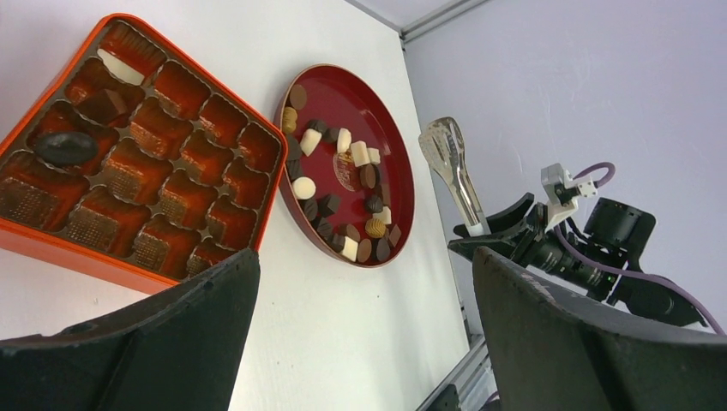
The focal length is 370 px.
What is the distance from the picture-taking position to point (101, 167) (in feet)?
0.86

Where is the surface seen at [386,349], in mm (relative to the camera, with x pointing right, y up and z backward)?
(24, -211, -544)

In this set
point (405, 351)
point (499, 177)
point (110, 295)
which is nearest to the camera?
point (110, 295)

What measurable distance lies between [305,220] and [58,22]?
27.7 cm

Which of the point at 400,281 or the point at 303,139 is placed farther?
the point at 400,281

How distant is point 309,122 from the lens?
50.1 cm

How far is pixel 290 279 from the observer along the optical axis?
1.403 feet

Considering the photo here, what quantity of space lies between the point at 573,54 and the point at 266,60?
58.0cm

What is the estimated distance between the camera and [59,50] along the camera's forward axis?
0.29 m

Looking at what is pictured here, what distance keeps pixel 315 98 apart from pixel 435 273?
396mm

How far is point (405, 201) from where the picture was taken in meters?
0.65

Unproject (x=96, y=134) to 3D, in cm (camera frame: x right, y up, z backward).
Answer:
(-20.0, 5.3, -26.7)

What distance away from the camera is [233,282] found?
0.388ft

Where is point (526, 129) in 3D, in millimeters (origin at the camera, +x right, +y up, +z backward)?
(323, 159, -760)

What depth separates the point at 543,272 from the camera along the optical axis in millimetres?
497

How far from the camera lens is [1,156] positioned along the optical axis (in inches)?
8.32

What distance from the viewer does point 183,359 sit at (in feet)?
0.28

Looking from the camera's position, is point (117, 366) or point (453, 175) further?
point (453, 175)

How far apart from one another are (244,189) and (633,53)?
70.5 cm

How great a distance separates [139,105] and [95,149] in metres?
0.05

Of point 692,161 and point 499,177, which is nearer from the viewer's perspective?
point 692,161

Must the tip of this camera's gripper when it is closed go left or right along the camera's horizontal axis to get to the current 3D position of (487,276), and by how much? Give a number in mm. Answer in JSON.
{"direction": "right", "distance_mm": 43}

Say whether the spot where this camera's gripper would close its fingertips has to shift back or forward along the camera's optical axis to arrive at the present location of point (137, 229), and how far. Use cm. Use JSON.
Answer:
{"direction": "forward", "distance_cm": 13.2}

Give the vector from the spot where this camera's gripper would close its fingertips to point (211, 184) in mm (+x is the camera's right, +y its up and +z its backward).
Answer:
(-139, 39, -179)

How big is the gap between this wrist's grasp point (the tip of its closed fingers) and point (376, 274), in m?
0.42

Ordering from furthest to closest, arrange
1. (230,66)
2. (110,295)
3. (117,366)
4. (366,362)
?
(366,362)
(230,66)
(110,295)
(117,366)

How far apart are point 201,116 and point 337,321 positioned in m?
0.29
